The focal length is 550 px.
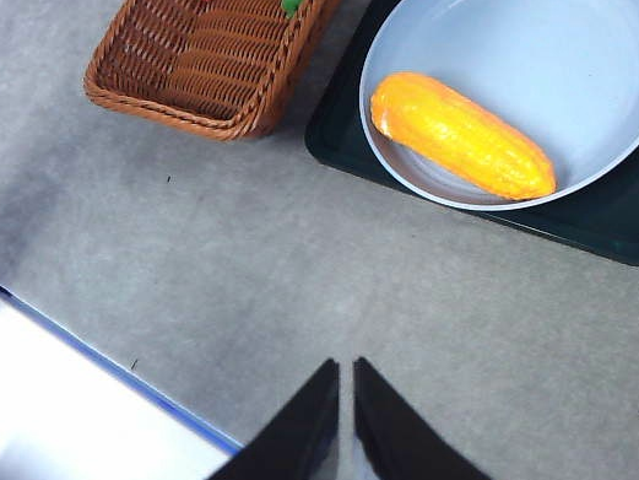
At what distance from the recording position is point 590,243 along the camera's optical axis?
0.317 metres

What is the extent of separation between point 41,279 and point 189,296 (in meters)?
0.166

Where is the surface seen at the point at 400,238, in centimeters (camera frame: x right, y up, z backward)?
(5.5, 0.1, -37.5)

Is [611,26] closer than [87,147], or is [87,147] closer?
[611,26]

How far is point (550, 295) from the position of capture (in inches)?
12.72

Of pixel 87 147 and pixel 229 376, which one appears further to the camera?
pixel 87 147

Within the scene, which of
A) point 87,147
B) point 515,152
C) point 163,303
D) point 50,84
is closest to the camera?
point 515,152

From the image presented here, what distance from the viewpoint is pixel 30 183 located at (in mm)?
559

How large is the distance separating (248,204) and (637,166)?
10.69 inches

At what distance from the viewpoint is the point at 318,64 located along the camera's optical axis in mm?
457

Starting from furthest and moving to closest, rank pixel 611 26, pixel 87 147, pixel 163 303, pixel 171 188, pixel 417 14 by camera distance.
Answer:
pixel 87 147
pixel 171 188
pixel 163 303
pixel 417 14
pixel 611 26

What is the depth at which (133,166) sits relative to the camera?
0.507 m

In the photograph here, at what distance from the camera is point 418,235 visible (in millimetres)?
371

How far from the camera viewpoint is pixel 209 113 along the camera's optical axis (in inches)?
18.49

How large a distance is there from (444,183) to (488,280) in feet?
0.226

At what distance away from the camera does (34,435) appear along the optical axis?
44.7 cm

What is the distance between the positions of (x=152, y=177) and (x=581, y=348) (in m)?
0.366

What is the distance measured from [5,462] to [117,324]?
0.453 ft

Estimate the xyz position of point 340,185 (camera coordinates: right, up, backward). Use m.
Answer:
(0.016, 0.040, -0.409)

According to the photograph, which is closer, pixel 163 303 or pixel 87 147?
pixel 163 303

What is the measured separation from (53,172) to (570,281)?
474 mm

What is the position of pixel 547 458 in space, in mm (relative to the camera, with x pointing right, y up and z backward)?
(124, -119, -297)

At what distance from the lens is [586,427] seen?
0.294 m
